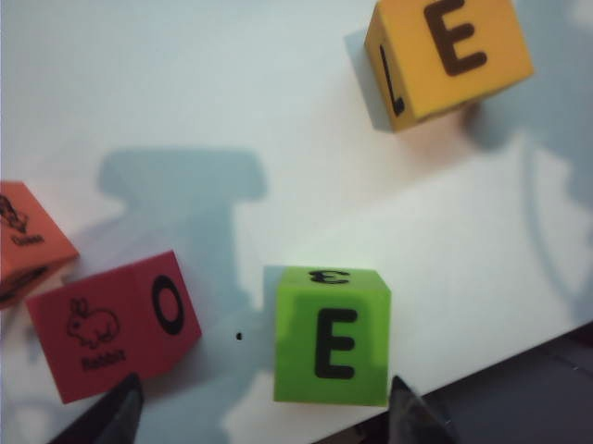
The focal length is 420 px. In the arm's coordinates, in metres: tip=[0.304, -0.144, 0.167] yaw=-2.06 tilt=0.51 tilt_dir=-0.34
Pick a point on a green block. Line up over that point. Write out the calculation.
Green block: at (332, 310)
Going straight down, the gripper lands at: (297, 310)
Offset right in the picture ≈ 0.014 m
Offset up in the picture ≈ 0.001 m
Picture right, in the arm's axes = (cos(yaw), sin(yaw)) = (cos(-2.06), sin(-2.06)) = (-0.470, -0.883)
Picture up, in the arm's axes = (-sin(yaw), cos(yaw)) = (0.883, -0.470)
Move = offset right · picture right + offset up · picture up = 0.014 · (-0.470, -0.883) + 0.001 · (0.883, -0.470) = (-0.006, -0.013) m
New position = tip + move = (0.304, -0.144) + (-0.006, -0.013) = (0.298, -0.157) m
Length of the move = √((-0.006)² + (-0.013)²) = 0.014 m
Lined up before moving (within 0.02 m)? 0.014 < 0.02, so yes
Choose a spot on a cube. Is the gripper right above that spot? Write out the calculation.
Cube: at (122, 321)
Going straight down, the gripper lands at: (297, 310)
Offset right in the picture ≈ -0.075 m
Offset up in the picture ≈ -0.007 m
Picture right, in the arm's axes = (cos(yaw), sin(yaw)) = (cos(-2.06), sin(-2.06)) = (-0.470, -0.883)
Picture up, in the arm's axes = (-sin(yaw), cos(yaw)) = (0.883, -0.470)
Move = offset right · picture right + offset up · picture up = -0.075 · (-0.470, -0.883) + (-0.007) · (0.883, -0.470) = (0.029, 0.070) m
New position = tip + move = (0.304, -0.144) + (0.029, 0.070) = (0.333, -0.074) m
Length of the move = √(0.029² + 0.070²) = 0.076 m
Lined up (within 0.02 m)? 0.076 ≥ 0.02, so no
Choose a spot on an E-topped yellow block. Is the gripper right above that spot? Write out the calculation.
E-topped yellow block: at (441, 55)
Going straight down, the gripper lands at: (297, 310)
Offset right in the picture ≈ 0.055 m
Offset up in the picture ≈ 0.107 m
Picture right, in the arm's axes = (cos(yaw), sin(yaw)) = (cos(-2.06), sin(-2.06)) = (-0.470, -0.883)
Picture up, in the arm's axes = (-sin(yaw), cos(yaw)) = (0.883, -0.470)
Move = offset right · picture right + offset up · picture up = 0.055 · (-0.470, -0.883) + 0.107 · (0.883, -0.470) = (0.069, -0.099) m
New position = tip + move = (0.304, -0.144) + (0.069, -0.099) = (0.373, -0.243) m
Length of the move = √(0.069² + (-0.099)²) = 0.121 m
Lined up (within 0.02 m)? 0.121 ≥ 0.02, so no
